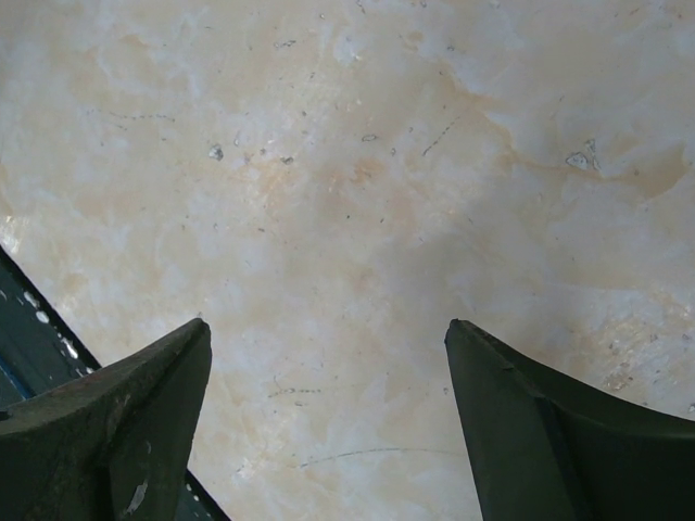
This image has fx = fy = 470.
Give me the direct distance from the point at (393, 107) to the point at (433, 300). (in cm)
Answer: 8.6 cm
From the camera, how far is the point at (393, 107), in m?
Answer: 0.204 m
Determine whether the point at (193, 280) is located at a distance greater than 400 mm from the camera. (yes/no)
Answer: No
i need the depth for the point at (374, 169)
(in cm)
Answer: 21.1 cm
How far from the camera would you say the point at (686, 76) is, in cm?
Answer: 16.2 cm
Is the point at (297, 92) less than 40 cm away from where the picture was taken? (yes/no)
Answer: Yes
